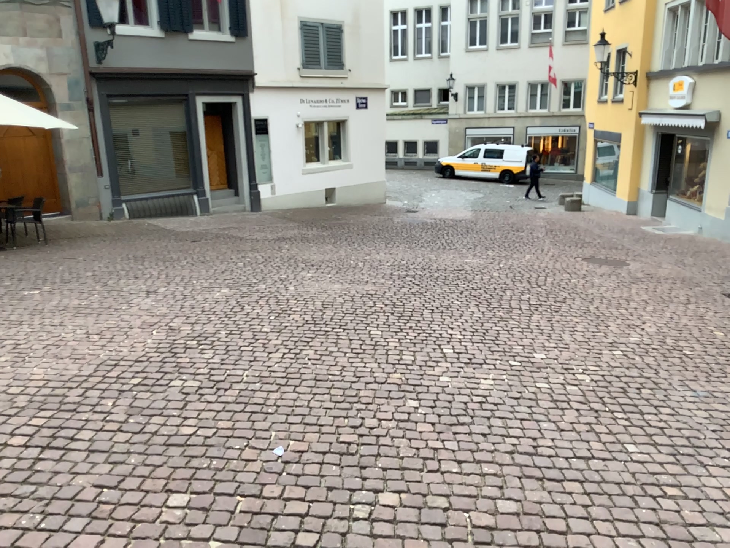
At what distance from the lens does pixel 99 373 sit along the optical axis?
4.12 metres

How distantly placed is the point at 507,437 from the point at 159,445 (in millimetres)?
1910

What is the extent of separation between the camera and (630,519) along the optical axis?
2.66m

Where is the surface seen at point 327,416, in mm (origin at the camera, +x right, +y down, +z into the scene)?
(-184, 847, 3590)

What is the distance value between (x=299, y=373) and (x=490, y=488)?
178cm

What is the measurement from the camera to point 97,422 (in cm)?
337

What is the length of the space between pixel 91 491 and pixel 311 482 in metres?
0.98

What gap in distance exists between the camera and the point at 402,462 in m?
3.09

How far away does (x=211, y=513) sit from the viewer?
2.56 m

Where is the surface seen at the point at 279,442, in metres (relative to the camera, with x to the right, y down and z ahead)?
(-0.43, 0.90, 3.24)

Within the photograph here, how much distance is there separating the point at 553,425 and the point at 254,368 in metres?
2.08

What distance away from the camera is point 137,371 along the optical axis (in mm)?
4195

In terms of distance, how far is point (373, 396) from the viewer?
3.94 metres

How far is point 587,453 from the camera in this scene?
3.26 meters

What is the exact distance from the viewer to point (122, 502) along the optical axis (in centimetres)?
261

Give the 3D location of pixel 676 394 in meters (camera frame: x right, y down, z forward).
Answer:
(2.26, 0.85, 4.30)
